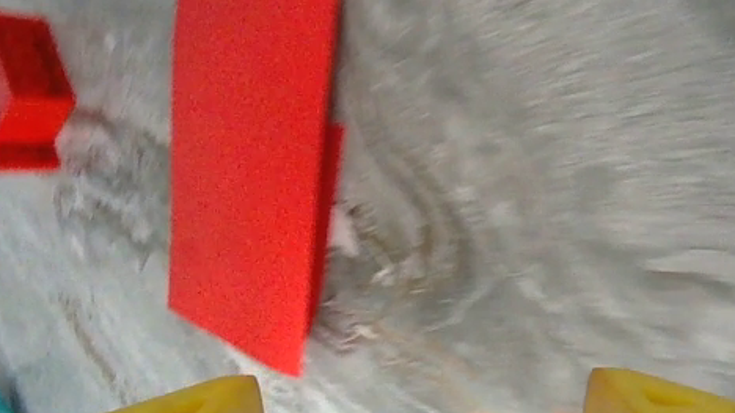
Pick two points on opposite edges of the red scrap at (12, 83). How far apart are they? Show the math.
Real size ≈ 8.7 cm
Edges: (12, 14), (12, 170)
Apparent size = 170 − 14 = 156 px
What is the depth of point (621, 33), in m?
0.157
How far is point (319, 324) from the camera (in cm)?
22.7
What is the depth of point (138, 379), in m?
0.305
